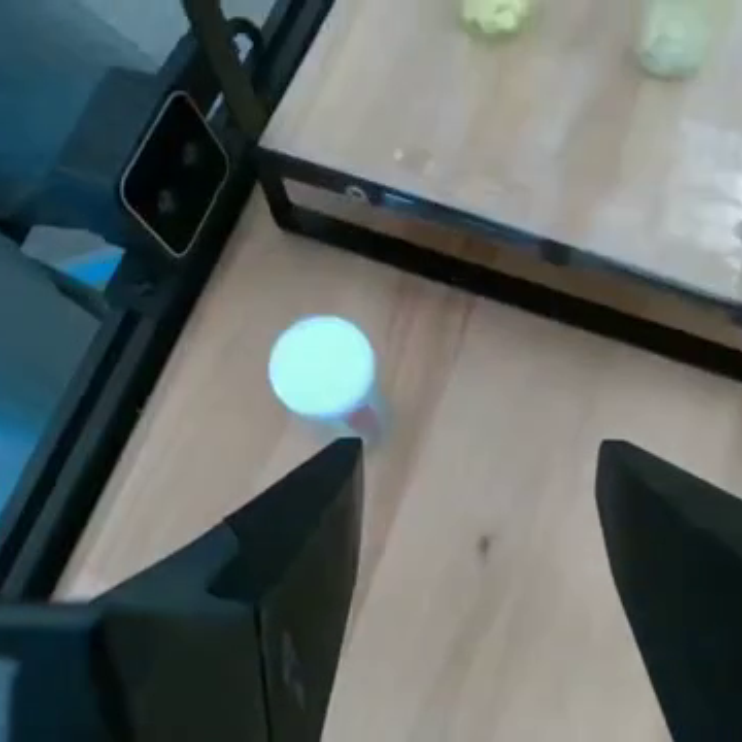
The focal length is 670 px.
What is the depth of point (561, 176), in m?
0.198
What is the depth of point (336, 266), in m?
0.244
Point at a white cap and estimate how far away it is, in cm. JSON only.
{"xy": [324, 363], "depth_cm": 16.8}
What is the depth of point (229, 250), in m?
0.250
